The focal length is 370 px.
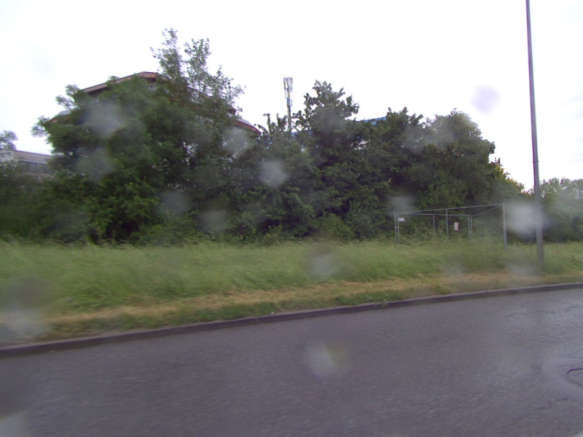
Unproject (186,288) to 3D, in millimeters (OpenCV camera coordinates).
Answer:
(-1737, 1126, 6393)

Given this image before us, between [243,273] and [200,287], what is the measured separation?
3.24 ft

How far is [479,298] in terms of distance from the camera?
722 centimetres

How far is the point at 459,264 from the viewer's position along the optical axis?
932 cm

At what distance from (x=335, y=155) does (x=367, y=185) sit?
348 cm

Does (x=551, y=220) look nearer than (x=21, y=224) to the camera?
No

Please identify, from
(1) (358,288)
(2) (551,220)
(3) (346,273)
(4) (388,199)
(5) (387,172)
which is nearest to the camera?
(1) (358,288)

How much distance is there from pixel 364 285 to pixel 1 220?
18212mm

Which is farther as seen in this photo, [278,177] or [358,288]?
[278,177]

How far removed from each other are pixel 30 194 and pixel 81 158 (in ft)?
12.0

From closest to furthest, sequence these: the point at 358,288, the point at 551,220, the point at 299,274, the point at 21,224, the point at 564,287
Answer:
the point at 358,288, the point at 299,274, the point at 564,287, the point at 21,224, the point at 551,220

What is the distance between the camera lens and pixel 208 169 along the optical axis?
19.4 m

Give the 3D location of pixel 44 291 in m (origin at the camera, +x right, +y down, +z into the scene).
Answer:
(-3.46, 0.99, 5.56)

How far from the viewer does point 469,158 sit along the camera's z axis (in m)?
24.6

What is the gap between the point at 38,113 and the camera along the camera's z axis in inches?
709

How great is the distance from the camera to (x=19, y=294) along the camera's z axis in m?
5.55

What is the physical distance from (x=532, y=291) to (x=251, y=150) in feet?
61.4

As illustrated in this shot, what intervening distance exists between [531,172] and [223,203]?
14.5 m

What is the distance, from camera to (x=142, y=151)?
57.4 ft

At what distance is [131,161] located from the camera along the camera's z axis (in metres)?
18.3

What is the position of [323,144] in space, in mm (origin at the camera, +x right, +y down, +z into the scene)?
(2202, -4844, 25369)

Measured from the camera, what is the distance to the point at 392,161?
2642 cm

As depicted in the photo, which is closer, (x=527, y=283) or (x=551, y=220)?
(x=527, y=283)
